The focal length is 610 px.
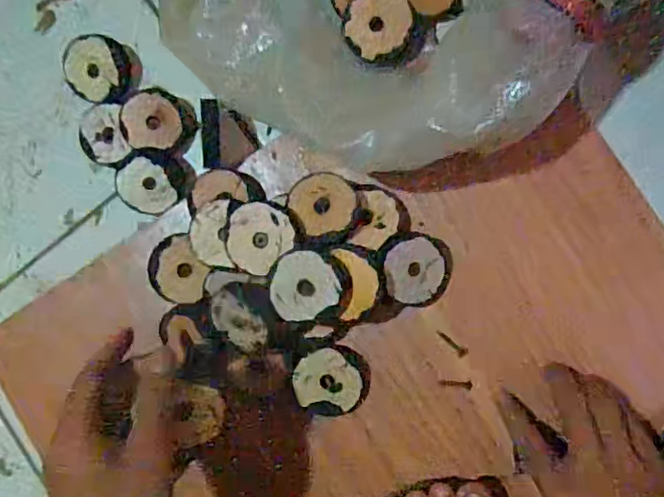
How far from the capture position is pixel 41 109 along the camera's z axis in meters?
0.498

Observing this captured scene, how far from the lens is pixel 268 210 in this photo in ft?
1.333

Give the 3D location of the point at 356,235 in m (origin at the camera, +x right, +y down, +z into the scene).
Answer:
(0.017, -0.009, 0.426)

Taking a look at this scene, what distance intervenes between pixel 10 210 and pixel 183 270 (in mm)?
172

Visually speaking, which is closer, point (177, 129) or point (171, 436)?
point (171, 436)

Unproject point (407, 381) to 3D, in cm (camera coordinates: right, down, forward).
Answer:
(5.5, 9.7, 44.1)

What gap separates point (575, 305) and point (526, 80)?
17.3 cm

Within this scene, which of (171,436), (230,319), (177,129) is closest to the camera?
(171,436)

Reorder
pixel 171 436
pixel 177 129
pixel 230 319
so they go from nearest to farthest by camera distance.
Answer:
1. pixel 171 436
2. pixel 230 319
3. pixel 177 129

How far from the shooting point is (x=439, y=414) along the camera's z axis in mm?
433

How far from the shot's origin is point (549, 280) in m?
0.427

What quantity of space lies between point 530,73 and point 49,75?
384mm

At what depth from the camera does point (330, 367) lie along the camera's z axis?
43.2 centimetres

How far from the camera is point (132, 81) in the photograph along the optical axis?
18.86 inches

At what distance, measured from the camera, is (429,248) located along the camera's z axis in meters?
0.418

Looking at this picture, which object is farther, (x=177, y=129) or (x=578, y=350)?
(x=177, y=129)

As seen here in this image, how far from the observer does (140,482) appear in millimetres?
330

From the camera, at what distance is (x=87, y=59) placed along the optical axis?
466mm

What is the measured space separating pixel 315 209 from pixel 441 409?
168 mm

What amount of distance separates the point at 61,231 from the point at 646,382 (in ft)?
1.484

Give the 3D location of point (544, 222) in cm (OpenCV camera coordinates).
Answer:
(14.9, -1.8, 42.6)

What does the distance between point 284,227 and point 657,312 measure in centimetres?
25.9

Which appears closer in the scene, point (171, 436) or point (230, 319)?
point (171, 436)
